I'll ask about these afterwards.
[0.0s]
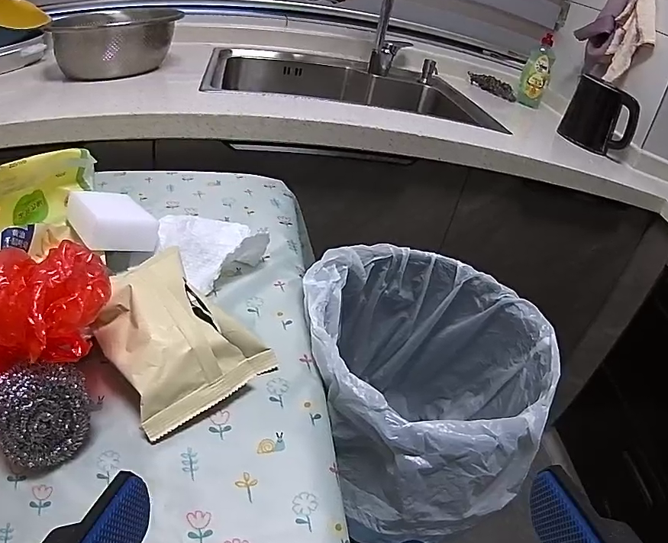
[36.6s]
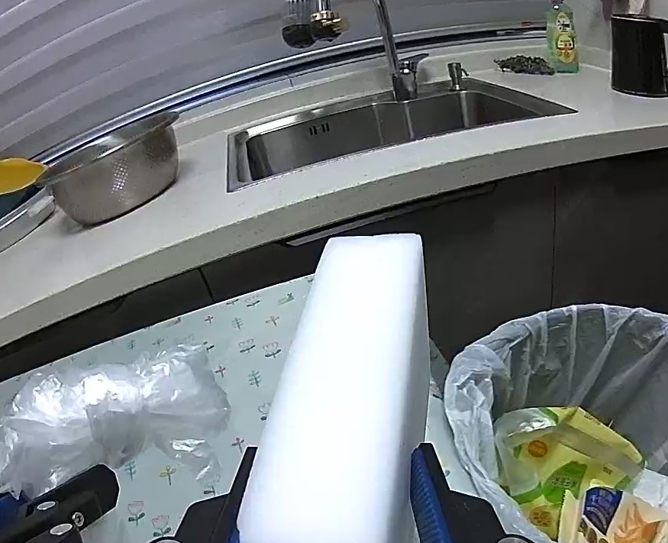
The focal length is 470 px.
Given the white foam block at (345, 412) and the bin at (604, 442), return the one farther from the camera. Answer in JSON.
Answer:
{"estimate": "bin"}
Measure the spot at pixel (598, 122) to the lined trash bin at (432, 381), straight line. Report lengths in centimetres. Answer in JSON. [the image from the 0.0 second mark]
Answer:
{"estimate_cm": 74.4}
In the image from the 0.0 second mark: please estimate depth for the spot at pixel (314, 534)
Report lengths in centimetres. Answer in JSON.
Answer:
{"estimate_cm": 25.7}
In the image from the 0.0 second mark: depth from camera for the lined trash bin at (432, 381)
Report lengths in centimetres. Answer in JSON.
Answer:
{"estimate_cm": 59.5}
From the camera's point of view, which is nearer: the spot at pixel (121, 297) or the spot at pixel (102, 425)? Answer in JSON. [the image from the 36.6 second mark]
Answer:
{"estimate": "spot at pixel (102, 425)"}
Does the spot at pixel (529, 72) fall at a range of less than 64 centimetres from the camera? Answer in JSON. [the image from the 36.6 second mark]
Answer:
{"estimate": false}
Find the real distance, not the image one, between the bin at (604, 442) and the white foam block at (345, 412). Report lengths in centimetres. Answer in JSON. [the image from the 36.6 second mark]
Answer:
{"estimate_cm": 32.8}
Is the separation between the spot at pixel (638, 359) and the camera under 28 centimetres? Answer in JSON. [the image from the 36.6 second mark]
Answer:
{"estimate": false}
